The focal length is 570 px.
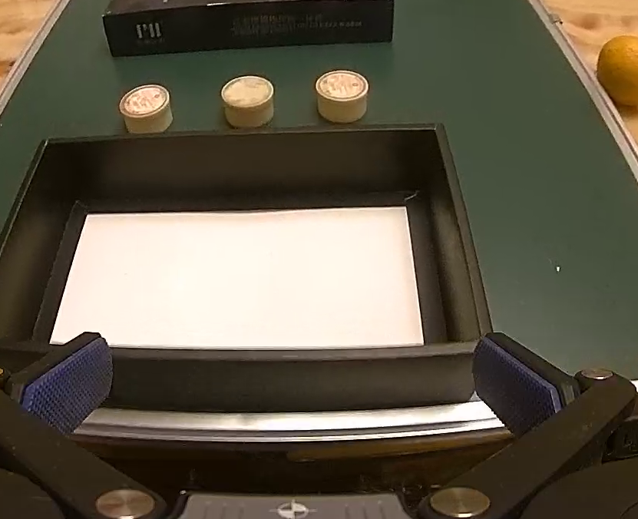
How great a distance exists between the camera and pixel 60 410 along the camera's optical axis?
0.10 m

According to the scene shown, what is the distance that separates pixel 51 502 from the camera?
0.06 metres

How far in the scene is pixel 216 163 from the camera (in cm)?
37.3

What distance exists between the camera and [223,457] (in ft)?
1.00

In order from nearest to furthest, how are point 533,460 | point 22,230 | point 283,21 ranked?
point 533,460, point 22,230, point 283,21

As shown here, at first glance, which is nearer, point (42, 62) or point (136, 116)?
point (136, 116)

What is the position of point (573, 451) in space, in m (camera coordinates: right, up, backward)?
(0.034, -0.027, -0.069)

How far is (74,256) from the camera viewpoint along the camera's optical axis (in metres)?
0.37

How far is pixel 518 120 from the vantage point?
1.473ft

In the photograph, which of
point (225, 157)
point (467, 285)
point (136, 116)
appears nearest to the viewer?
point (467, 285)

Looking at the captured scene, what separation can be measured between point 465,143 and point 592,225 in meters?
0.12

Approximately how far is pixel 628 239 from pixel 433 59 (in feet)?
0.81

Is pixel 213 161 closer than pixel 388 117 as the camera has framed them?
Yes

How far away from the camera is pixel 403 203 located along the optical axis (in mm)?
392

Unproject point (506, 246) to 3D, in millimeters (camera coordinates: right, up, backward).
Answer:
(125, 7, -371)

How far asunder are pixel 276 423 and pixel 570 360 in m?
0.18

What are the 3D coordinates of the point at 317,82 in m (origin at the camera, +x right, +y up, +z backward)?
(-0.001, 0.141, -0.443)

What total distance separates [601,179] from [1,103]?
53.9 centimetres

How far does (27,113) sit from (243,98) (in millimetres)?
215

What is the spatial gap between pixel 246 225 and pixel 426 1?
1.188 feet

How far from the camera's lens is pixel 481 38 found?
0.53 metres

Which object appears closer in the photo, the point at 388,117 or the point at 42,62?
the point at 388,117

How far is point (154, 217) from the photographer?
386 mm
